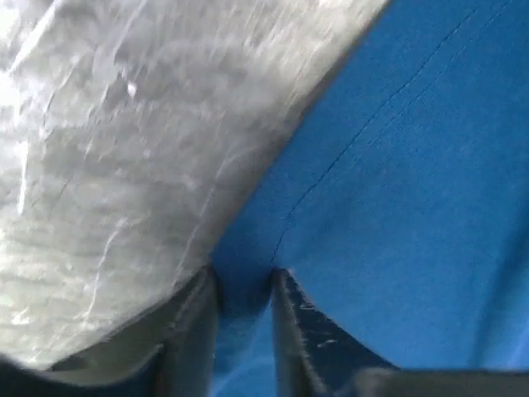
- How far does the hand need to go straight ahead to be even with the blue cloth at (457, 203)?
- 25 millimetres
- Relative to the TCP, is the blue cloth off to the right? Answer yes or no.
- Yes
